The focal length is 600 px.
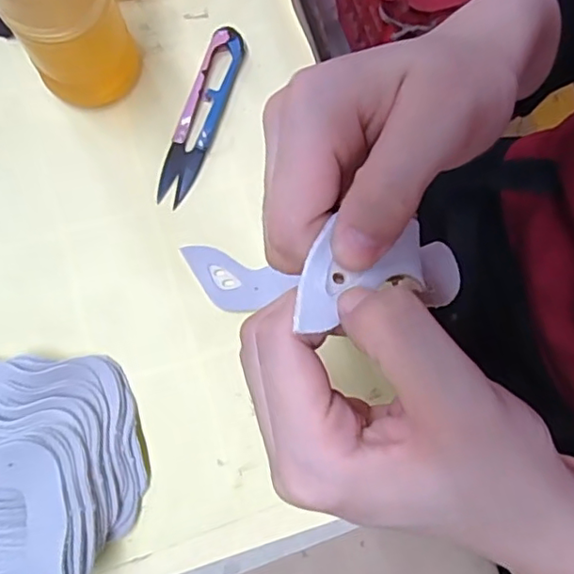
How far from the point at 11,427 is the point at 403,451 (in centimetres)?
18.3

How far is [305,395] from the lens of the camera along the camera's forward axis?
16.7 centimetres

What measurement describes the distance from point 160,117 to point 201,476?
0.624 feet

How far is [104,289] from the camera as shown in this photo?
0.305m

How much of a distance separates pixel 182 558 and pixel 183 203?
177 millimetres

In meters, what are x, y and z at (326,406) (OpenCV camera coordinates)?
(0.011, 0.033, 0.167)

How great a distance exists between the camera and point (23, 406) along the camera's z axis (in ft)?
0.887

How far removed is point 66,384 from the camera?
28.2 centimetres

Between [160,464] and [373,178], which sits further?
[160,464]

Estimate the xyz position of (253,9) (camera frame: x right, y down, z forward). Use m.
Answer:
(-0.019, -0.157, 0.337)

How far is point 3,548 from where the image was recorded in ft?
0.852

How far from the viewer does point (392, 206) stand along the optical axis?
166 millimetres

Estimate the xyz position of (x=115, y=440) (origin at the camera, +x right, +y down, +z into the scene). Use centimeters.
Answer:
(-8.0, 7.2, 27.9)

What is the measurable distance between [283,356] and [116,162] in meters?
0.195

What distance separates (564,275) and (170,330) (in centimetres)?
26.8

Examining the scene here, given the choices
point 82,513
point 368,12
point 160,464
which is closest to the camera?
point 82,513

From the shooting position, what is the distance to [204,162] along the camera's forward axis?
317 mm

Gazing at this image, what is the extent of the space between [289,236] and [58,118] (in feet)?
0.666

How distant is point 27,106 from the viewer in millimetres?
318

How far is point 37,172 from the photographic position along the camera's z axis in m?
0.314

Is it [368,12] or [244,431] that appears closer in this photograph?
[244,431]

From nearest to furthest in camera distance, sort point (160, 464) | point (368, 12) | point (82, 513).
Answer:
point (82, 513) < point (160, 464) < point (368, 12)

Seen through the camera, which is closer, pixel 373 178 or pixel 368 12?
pixel 373 178
